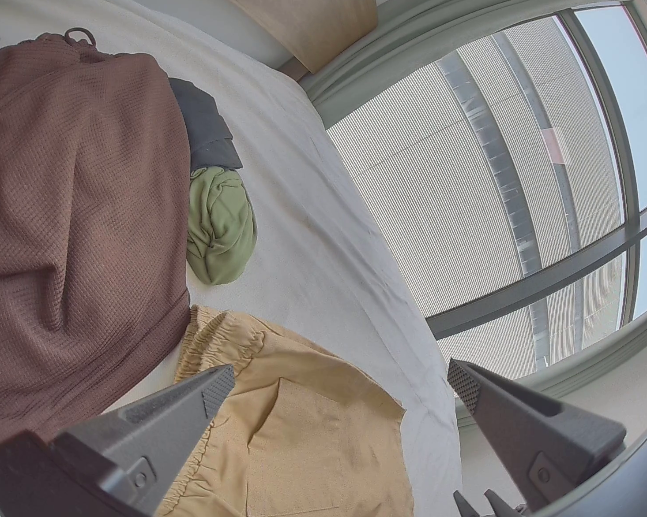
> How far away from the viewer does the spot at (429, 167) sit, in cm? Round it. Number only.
104
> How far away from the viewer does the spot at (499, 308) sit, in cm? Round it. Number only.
113
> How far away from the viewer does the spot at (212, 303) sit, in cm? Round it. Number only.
22
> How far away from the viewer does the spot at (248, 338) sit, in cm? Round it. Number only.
14
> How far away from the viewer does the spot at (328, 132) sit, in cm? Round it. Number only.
108
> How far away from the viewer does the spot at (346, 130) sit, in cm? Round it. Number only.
106
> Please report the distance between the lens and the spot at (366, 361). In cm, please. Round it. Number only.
42
